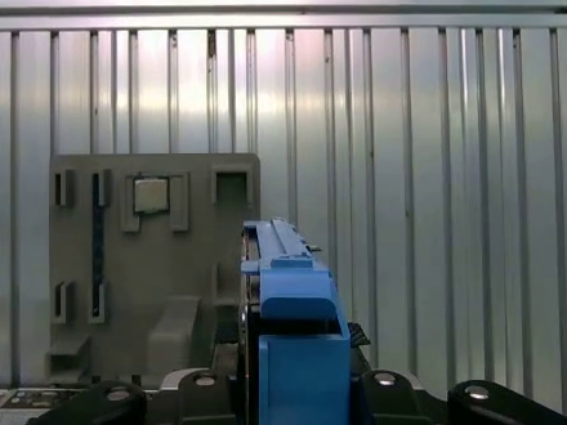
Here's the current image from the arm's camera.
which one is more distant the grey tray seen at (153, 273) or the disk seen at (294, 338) the grey tray
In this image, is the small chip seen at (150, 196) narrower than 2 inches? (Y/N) Y
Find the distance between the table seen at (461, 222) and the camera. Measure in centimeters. 52.5 centimeters
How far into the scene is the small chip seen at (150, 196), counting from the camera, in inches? 19.7 inches
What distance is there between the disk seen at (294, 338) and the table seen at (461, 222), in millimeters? 458 millimeters
